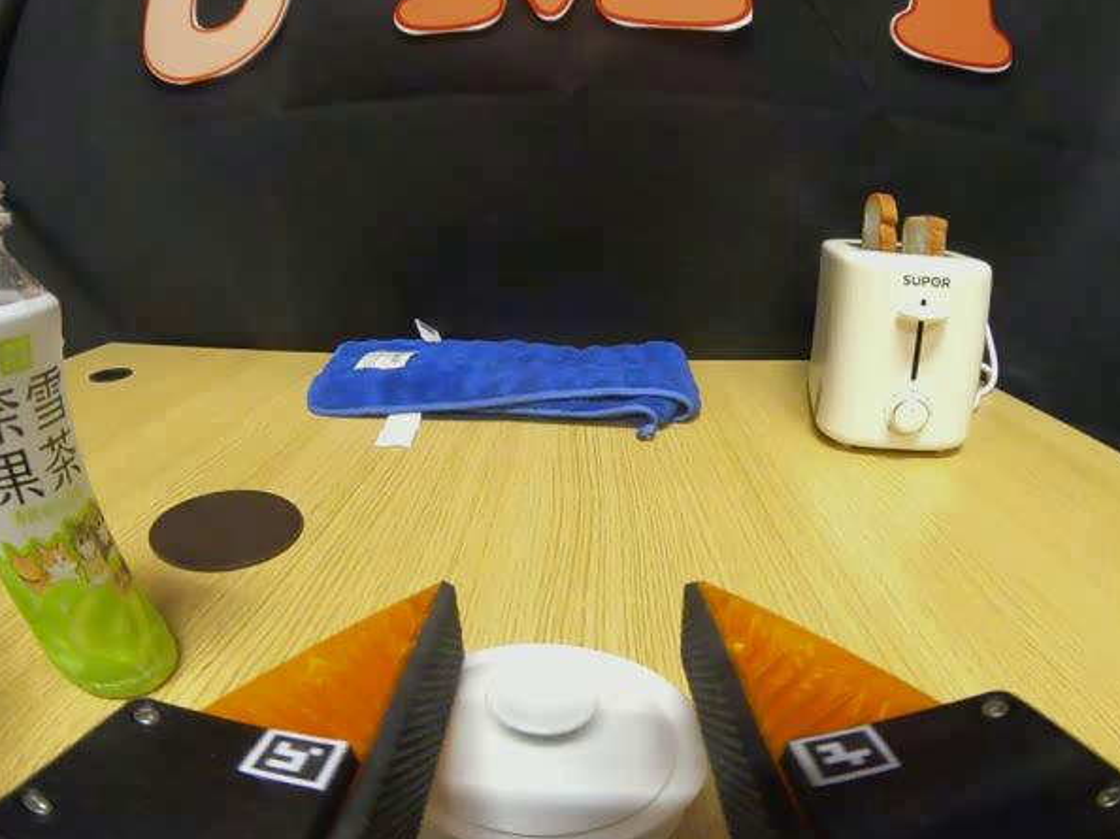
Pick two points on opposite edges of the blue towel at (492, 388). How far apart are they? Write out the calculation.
True span ≈ 35.7 cm
Opposite edges: (310, 387), (696, 390)
Apparent span = √((696 − 310)² + (390 − 387)²) = 386 px
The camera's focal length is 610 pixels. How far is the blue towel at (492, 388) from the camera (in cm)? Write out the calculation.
Distance = focal length × true span ÷ apparent span = 610 × 35.7 ÷ 386 = 56.4 cm
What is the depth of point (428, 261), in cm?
66.9
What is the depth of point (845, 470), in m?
0.394
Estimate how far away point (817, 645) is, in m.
0.103
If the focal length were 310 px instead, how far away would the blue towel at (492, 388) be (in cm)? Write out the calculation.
Distance = focal length × true span ÷ apparent span = 310 × 35.7 ÷ 386 = 28.7 cm
